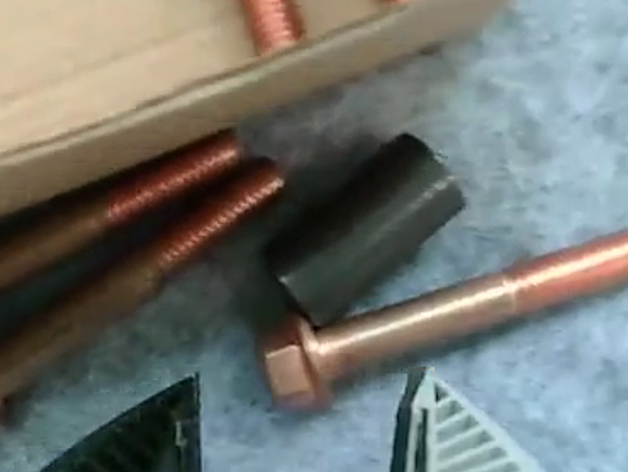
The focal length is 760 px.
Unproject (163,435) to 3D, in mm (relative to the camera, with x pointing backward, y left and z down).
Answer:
(-112, 23, 30)

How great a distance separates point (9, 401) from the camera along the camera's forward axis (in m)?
0.137

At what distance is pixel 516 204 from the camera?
5.77 inches

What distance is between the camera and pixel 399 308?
13.9 centimetres

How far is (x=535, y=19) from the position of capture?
147 millimetres

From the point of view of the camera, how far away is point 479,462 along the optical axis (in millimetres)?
103

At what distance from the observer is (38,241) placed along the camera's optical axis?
13.0cm

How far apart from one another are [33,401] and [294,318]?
2.03 inches

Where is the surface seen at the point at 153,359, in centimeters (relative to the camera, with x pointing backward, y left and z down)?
(-14.0, 3.0, 2.3)

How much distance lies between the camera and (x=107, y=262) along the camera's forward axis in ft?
0.439

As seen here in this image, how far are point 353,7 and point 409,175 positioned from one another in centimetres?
3.3

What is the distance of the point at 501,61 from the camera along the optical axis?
146 mm

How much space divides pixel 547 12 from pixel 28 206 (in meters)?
0.099

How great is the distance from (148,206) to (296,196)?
2.7 cm

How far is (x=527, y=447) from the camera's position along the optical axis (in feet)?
0.485

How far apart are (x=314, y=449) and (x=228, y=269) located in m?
0.038

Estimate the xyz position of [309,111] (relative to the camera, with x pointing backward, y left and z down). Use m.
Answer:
(-0.143, 0.001, -0.023)

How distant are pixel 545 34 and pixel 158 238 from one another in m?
0.079
